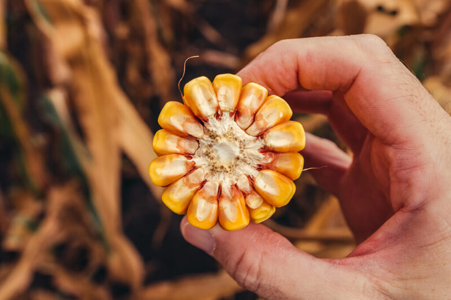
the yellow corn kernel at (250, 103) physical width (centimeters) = 0.7
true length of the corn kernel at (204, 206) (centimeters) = 1.5
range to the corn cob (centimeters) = 12.4
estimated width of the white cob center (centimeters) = 2.3
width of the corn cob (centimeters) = 4.8
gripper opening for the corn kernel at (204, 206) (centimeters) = 0.8
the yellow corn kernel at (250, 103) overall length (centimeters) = 1.4
